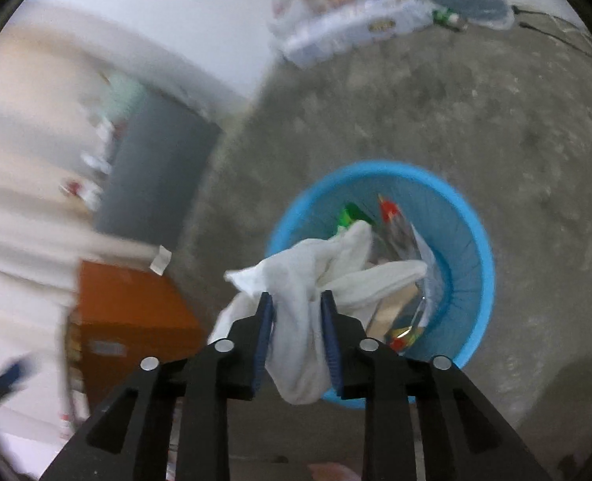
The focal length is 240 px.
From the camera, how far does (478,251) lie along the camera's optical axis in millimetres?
167

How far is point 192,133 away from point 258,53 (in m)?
0.436

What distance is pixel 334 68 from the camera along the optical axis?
60.9 cm

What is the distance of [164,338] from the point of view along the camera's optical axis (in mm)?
623

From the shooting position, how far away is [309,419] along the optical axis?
1.372ft

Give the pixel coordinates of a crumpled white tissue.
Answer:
[309,292]

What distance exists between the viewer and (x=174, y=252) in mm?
948

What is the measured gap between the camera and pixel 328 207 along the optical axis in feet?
0.940

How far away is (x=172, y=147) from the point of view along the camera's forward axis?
78.0 cm

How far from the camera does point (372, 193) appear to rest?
253 millimetres

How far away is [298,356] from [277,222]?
20.03 inches

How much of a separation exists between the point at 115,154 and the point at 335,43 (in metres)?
0.834

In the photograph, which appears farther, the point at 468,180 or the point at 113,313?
the point at 113,313

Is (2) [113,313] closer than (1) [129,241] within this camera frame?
Yes

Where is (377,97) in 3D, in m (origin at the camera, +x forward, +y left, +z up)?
(0.490, -0.200, 0.350)

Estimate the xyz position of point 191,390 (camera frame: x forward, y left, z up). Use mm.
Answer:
(53, 29, -41)

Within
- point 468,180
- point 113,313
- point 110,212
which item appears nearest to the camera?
point 468,180

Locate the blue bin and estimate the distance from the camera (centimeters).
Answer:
[482,257], 16.2 centimeters

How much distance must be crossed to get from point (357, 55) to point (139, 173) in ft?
2.765
